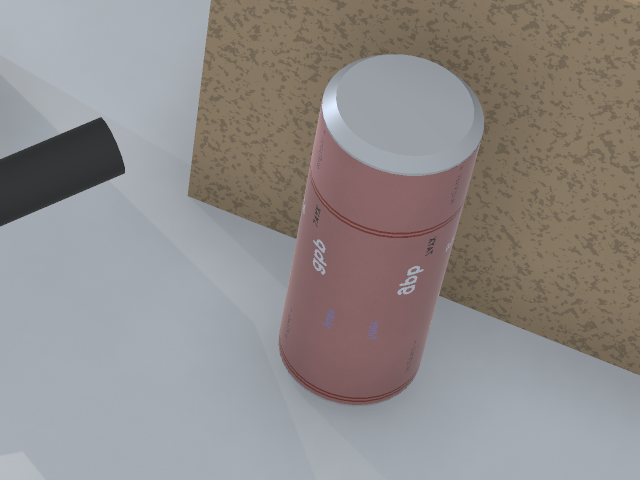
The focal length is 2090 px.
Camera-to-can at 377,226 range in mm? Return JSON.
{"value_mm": 677}
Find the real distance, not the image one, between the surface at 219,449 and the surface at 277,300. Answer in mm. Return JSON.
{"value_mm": 72}
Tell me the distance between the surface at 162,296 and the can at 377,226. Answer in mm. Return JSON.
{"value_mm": 130}
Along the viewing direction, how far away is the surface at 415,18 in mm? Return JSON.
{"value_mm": 702}
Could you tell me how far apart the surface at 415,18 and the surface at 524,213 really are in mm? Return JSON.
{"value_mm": 89}
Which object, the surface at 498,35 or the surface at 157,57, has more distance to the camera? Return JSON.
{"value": "surface at 157,57"}
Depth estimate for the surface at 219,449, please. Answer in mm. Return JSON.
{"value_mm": 738}
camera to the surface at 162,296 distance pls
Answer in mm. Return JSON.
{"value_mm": 779}
